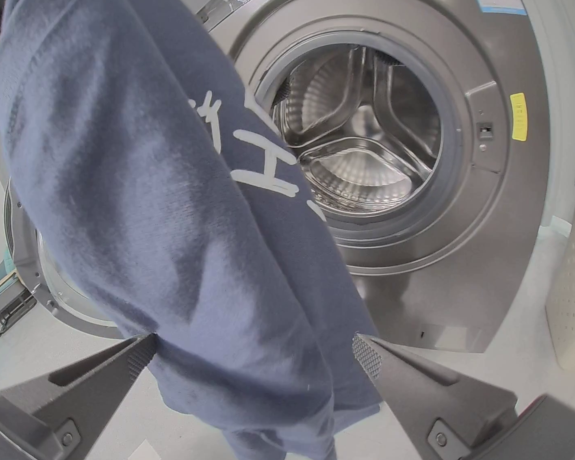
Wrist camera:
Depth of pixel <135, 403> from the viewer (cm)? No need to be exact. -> 41 cm.
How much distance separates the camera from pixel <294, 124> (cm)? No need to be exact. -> 61 cm.
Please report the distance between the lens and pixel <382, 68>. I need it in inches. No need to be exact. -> 16 in.
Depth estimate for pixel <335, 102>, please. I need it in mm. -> 507 mm.
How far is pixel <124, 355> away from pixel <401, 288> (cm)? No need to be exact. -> 42 cm.
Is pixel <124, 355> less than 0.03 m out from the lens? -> No.
